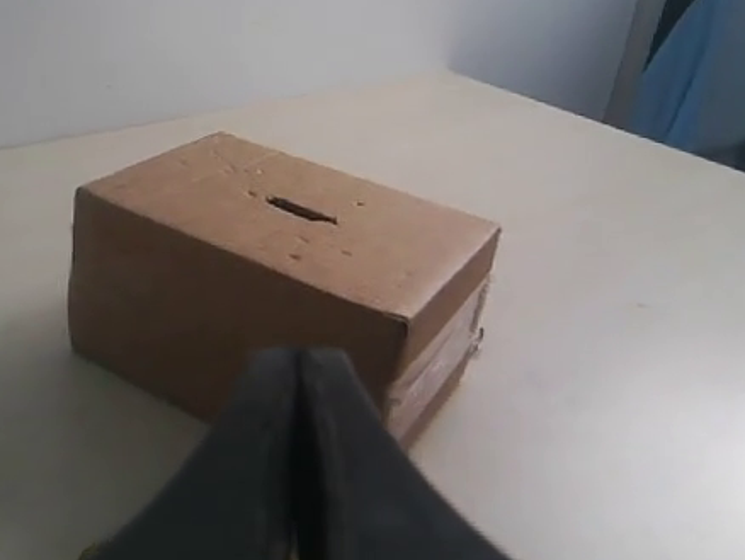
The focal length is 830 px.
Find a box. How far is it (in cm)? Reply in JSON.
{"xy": [221, 249], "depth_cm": 40.2}
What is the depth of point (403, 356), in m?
0.369
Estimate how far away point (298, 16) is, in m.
0.915
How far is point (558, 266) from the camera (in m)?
0.652
